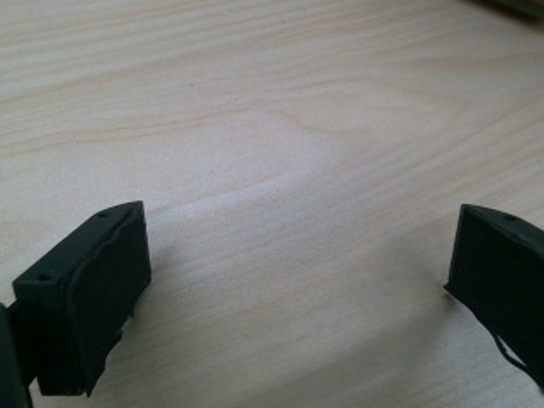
Input: Determine whether point (527, 114) is positioned at a distance of less than 6.7 inches from the camera.
Output: Yes.
Input: Determine whether point (79, 51) is positioned at a distance of less than 8 inches from the camera.
Output: Yes.
Input: Determine whether point (133, 38) is positioned at a distance of less than 10 inches from the camera.
Output: Yes.
Input: Determine whether point (279, 73) is positioned at a distance of less than 7 inches from the camera.
Output: Yes.
Input: Determine whether point (218, 271) is positioned at a distance of less than 1.7 inches from the camera.
Output: No.
Input: Determine whether point (456, 113) is positioned at a distance of less than 10 inches from the camera.
Output: Yes.
Input: How far from the camera would you say point (405, 140) is?
Output: About 5 inches.
